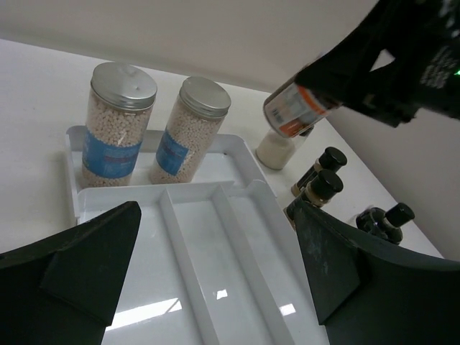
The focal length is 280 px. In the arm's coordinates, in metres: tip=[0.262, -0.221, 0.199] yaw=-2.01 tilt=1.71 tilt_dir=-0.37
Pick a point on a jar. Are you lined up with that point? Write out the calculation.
Jar: at (200, 109)
Where the gripper would land, going straight down: (136, 327)
Error right in the picture ≈ -0.007 m (as if seen from straight overhead; perspective puts the point's pixel right of the landing spot)
Error up in the picture ≈ 0.165 m
Picture right, in the arm's axes = (cos(yaw), sin(yaw)) = (cos(-2.01), sin(-2.01)) = (-0.425, -0.905)
Picture up, in the arm's axes = (-sin(yaw), cos(yaw)) = (0.905, -0.425)
Move = error right · picture right + error up · picture up = -0.007 · (-0.425, -0.905) + 0.165 · (0.905, -0.425) = (0.152, -0.064) m
New position = tip + move = (0.262, -0.221) + (0.152, -0.064) = (0.414, -0.285) m
Distance to move = √(0.152² + (-0.064)²) = 0.165 m
Lined up (within 0.02 m)? 0.165 ≥ 0.02, so no
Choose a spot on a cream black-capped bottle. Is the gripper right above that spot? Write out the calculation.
Cream black-capped bottle: at (333, 159)
Where the gripper would land, going straight down: (136, 327)
Error right in the picture ≈ 0.227 m
Error up in the picture ≈ 0.247 m
Picture right, in the arm's axes = (cos(yaw), sin(yaw)) = (cos(-2.01), sin(-2.01)) = (-0.425, -0.905)
Picture up, in the arm's axes = (-sin(yaw), cos(yaw)) = (0.905, -0.425)
Move = error right · picture right + error up · picture up = 0.227 · (-0.425, -0.905) + 0.247 · (0.905, -0.425) = (0.127, -0.310) m
New position = tip + move = (0.262, -0.221) + (0.127, -0.310) = (0.389, -0.531) m
Distance to move = √(0.127² + (-0.310)²) = 0.335 m
Lined up (within 0.02 m)? 0.335 ≥ 0.02, so no
